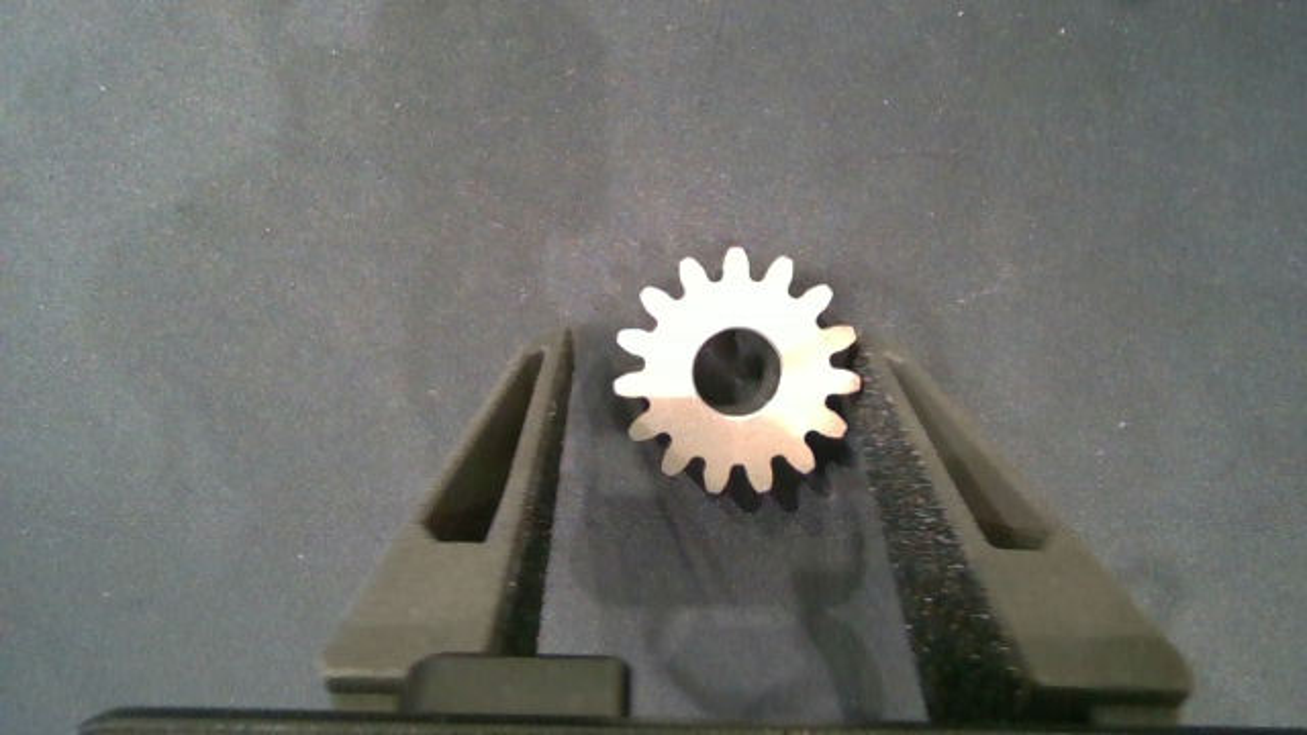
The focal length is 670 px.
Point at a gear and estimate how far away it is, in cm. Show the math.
Position in the image: (738, 305)
Endpoints: (730, 250), (739, 464)
Span in the image = sqrt((739 - 730)**2 + (464 - 250)**2) = 214 px
Actual span ~ 3.6 cm
Distance from the camera = focal length * actual span / span in the image = 670 * 3.6 / 214 = 11.3 cm
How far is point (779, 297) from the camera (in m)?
0.113
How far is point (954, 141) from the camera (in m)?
0.136
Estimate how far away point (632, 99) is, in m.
0.135
